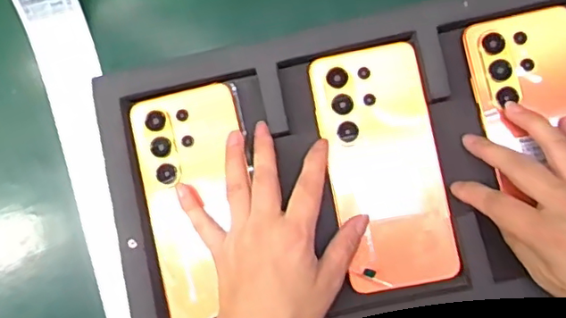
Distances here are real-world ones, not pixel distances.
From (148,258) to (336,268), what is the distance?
13.4 centimetres

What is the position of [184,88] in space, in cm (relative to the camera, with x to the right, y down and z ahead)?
(-7.3, -5.2, 42.6)

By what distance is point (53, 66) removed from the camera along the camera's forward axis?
44.6cm

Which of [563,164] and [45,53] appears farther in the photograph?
[45,53]

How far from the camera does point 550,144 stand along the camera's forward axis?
37.5 cm

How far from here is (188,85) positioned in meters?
0.426

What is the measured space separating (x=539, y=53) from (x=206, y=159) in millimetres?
252

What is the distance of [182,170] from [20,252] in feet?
0.486

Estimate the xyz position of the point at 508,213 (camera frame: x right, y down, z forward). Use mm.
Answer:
(144, 35, 369)

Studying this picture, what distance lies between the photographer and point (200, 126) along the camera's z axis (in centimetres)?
42.5

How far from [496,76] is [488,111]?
0.083 ft

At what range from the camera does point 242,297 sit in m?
0.372

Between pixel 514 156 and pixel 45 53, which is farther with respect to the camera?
pixel 45 53

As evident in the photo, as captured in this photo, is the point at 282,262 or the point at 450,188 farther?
the point at 450,188

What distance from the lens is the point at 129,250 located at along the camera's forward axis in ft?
1.336

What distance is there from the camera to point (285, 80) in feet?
1.382

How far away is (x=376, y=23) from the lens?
42.0 cm

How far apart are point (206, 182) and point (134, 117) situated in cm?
7.2

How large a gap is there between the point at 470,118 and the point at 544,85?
0.186 ft

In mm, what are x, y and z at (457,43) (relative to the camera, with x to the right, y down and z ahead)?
(126, -84, 418)

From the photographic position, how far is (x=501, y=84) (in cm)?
40.8
